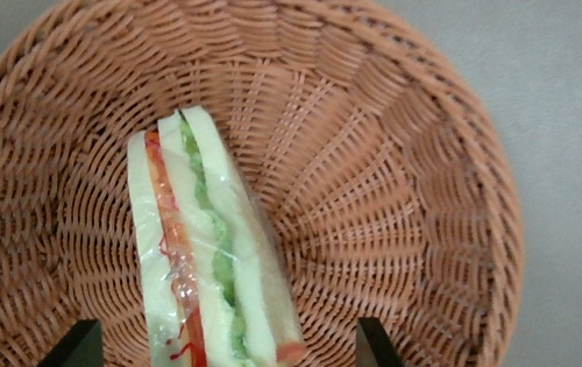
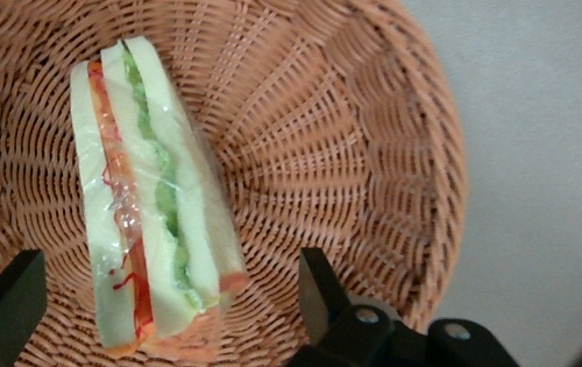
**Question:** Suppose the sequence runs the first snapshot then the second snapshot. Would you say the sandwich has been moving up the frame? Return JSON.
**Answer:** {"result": "yes"}

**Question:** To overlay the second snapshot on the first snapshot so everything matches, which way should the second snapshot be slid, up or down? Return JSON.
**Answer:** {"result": "down"}

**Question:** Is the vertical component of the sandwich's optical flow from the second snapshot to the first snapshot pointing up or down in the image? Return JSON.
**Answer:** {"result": "down"}

